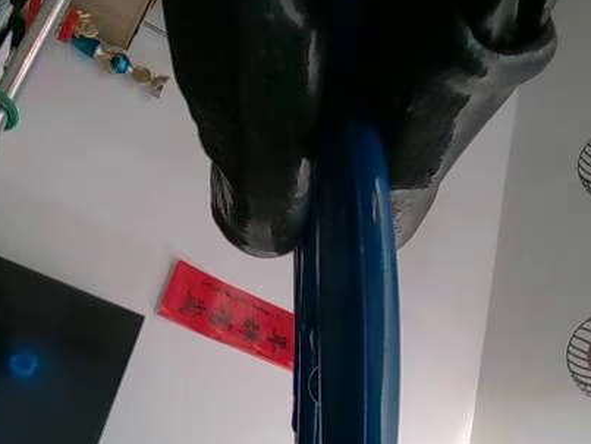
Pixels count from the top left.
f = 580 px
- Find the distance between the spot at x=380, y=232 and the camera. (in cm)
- 6.4 centimetres.
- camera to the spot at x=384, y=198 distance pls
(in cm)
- Its depth is about 6.5 centimetres.
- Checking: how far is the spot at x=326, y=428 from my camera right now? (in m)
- Its depth is about 0.062 metres.
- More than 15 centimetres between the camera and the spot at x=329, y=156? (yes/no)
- no
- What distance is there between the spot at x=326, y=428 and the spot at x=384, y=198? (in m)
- Approximately 0.026 metres.
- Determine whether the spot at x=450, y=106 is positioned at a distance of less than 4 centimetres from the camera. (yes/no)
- no
